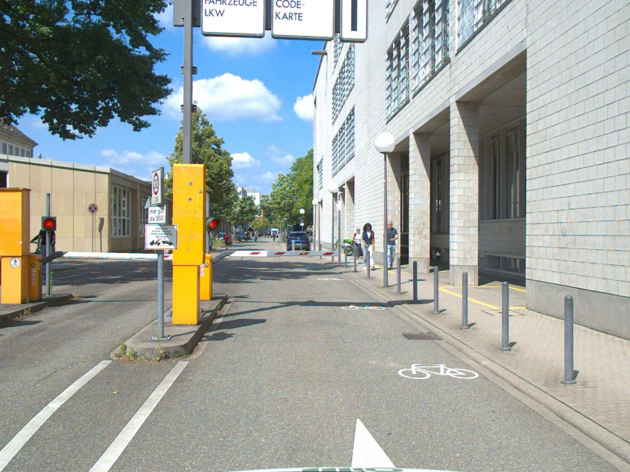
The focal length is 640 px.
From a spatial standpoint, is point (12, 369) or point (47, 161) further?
point (47, 161)

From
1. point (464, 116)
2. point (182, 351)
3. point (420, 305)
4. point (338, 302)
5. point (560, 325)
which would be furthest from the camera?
point (464, 116)

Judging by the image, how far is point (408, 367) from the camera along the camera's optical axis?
7.31 meters

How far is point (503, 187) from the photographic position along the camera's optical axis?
68.5 ft

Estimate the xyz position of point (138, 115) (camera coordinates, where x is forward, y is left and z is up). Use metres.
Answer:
(25.34, 7.02, 4.57)

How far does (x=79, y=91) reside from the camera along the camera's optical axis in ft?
77.1

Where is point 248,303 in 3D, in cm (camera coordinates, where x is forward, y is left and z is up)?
(1325, 139, -134)

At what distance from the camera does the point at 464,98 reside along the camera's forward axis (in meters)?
16.6

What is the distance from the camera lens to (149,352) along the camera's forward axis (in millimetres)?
7373

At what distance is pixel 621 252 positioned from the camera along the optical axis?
8.88m

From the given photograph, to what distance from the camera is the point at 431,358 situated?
7851mm

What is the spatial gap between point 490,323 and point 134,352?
572cm

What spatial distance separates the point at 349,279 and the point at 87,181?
2243 centimetres

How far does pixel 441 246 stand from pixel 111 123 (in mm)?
15013

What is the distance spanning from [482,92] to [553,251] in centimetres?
612

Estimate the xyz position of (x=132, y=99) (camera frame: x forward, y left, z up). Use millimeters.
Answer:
(23072, 6617, 4711)

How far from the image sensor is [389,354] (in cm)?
799

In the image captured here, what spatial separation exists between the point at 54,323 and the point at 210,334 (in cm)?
294

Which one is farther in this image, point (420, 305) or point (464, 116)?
point (464, 116)

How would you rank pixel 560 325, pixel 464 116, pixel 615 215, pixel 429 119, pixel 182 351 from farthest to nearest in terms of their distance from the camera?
pixel 429 119 > pixel 464 116 > pixel 560 325 > pixel 615 215 > pixel 182 351

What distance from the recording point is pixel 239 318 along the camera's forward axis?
10957 millimetres

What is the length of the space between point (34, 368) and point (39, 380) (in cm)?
75

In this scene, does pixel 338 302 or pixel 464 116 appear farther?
pixel 464 116
